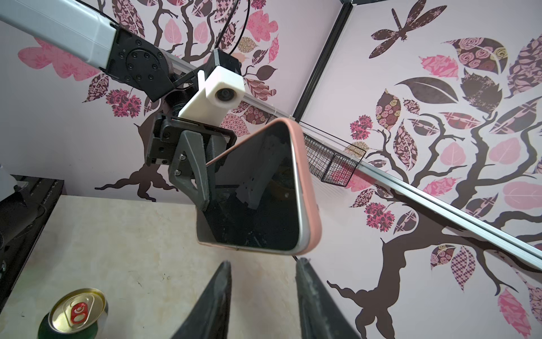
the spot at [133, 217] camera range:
565 mm
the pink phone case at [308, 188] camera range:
99 mm
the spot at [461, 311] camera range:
439 mm
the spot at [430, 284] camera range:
483 mm
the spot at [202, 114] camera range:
231 mm
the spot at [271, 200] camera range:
113 mm
